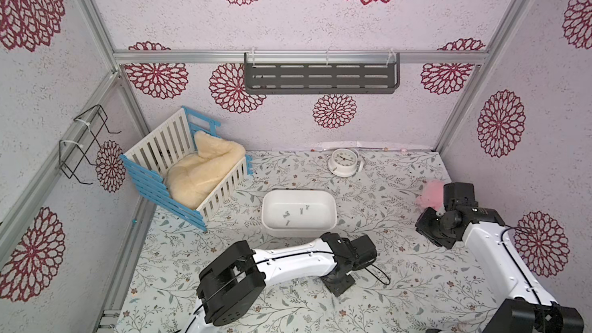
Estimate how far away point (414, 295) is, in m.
0.869
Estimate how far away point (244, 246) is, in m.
0.518
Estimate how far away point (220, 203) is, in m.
1.052
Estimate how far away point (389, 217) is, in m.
1.042
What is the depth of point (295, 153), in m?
1.237
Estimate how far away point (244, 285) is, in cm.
47.6
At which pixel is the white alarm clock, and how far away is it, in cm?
(344, 162), 115.3 cm
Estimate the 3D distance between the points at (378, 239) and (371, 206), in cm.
13.2
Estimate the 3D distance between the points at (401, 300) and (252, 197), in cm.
58.6
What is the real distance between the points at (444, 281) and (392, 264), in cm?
15.4
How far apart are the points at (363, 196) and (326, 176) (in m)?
0.158
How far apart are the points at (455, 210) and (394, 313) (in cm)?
38.3
